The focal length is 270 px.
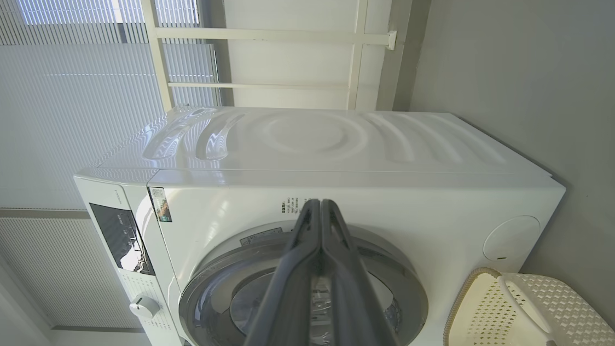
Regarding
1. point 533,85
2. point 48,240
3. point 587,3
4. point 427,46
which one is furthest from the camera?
point 48,240

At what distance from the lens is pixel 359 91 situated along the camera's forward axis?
113.3 cm

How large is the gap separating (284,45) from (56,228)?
1.35 meters

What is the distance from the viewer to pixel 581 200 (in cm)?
40.6

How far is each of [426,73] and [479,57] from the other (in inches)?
11.26

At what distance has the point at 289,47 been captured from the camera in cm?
99.4

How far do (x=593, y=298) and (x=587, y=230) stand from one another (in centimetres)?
10.2

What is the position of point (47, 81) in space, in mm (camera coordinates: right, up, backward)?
(-977, 342, -961)

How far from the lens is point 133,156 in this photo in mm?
436

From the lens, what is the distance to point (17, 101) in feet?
3.23

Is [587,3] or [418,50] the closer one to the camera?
[587,3]

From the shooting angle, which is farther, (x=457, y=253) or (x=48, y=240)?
(x=48, y=240)

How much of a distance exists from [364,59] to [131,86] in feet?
3.03

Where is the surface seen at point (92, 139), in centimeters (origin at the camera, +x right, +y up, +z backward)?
(-87.5, 13.7, -107.2)

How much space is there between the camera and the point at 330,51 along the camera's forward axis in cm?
101.3

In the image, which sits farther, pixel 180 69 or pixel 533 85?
pixel 180 69

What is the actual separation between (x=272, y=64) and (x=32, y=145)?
1043mm

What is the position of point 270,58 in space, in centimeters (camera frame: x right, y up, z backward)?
(-14.3, 44.0, -100.6)

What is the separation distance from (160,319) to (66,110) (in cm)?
98.5

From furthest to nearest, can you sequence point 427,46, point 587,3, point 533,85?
point 427,46 → point 533,85 → point 587,3

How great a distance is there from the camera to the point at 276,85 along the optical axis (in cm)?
102.3

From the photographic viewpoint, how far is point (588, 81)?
0.39 m

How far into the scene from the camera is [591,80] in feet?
1.25
